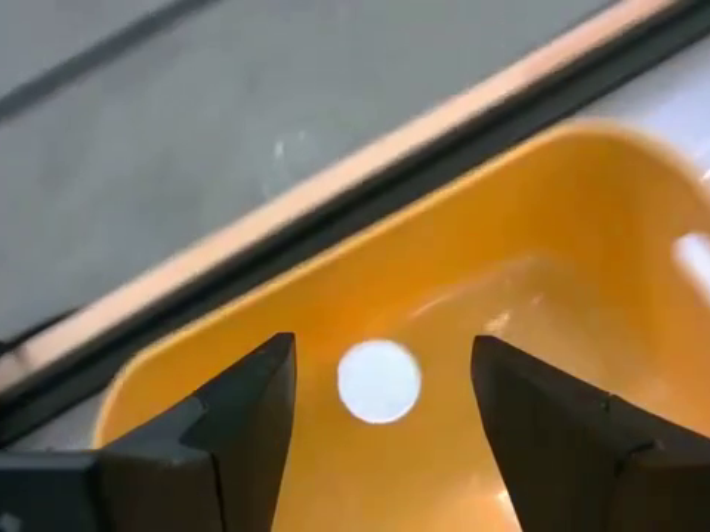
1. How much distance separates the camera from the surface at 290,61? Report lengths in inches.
47.8 in
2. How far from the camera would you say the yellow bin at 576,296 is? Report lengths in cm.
21.4 cm
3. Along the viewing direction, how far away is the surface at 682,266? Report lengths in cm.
16.3 cm
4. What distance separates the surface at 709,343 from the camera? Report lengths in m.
0.169 m
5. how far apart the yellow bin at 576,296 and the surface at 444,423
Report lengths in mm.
81 mm
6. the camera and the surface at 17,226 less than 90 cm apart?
No
